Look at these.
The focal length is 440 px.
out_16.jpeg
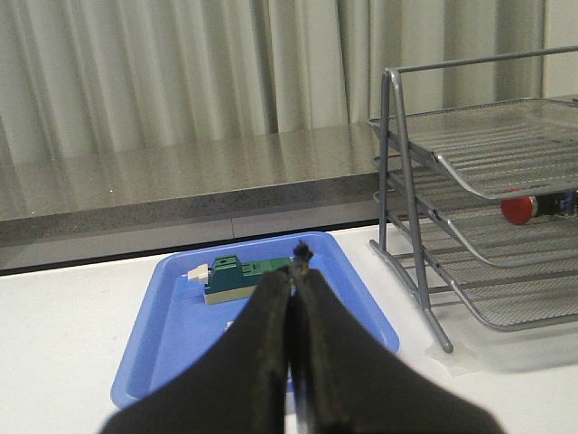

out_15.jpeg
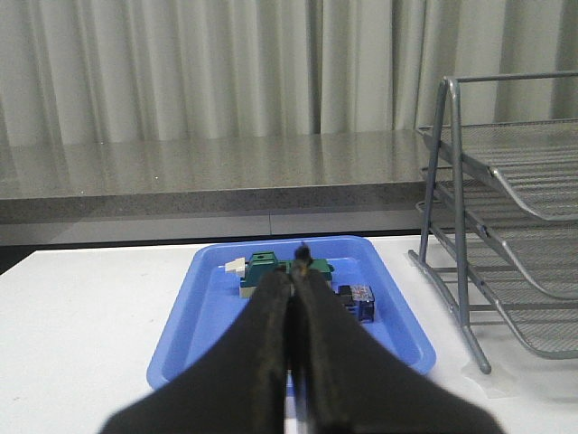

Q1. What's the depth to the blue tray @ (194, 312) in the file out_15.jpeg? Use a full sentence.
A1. In camera coordinates, the blue tray @ (194, 312) in the file out_15.jpeg has a depth of 523 mm.

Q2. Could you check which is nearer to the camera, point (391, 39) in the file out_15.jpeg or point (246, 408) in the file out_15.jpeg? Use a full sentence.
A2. When point (391, 39) in the file out_15.jpeg and point (246, 408) in the file out_15.jpeg are compared by distance to the camera, the closer is point (246, 408) in the file out_15.jpeg.

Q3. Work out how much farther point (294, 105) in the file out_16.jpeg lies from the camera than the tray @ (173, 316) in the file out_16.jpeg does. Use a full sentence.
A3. The difference in camera distance, point (294, 105) in the file out_16.jpeg minus the tray @ (173, 316) in the file out_16.jpeg, is 725 mm.

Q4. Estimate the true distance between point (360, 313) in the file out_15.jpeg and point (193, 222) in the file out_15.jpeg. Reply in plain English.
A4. Straight-line distance, point (360, 313) in the file out_15.jpeg to point (193, 222) in the file out_15.jpeg: 365 mm.

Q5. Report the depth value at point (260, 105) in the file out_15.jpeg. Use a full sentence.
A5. From the lens, point (260, 105) in the file out_15.jpeg is about 1231 mm away.

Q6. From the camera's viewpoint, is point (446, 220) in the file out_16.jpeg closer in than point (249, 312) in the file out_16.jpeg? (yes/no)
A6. no

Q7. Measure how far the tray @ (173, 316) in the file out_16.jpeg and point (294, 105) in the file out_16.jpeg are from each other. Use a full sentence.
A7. The segment joining the tray @ (173, 316) in the file out_16.jpeg and point (294, 105) in the file out_16.jpeg has a length of 847 mm.

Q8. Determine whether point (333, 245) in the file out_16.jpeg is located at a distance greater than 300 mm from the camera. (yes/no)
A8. yes

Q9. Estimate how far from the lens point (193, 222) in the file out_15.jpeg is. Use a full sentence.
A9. Point (193, 222) in the file out_15.jpeg is at a depth of 757 mm.

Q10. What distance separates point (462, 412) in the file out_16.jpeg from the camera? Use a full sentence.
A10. Point (462, 412) in the file out_16.jpeg lies at roughly 61 mm from the camera.

